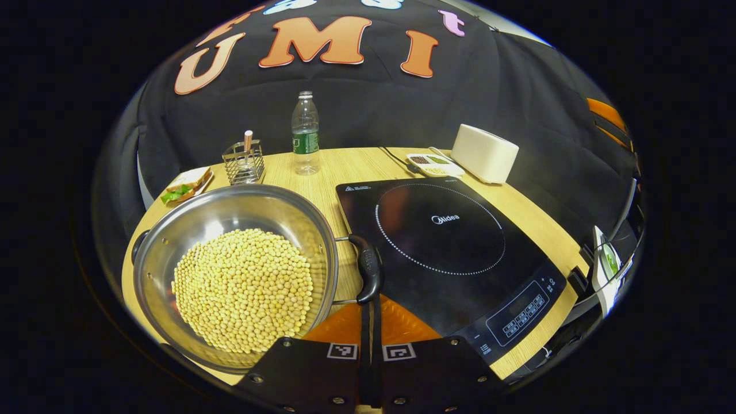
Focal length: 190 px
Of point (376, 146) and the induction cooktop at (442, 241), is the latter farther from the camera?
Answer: no
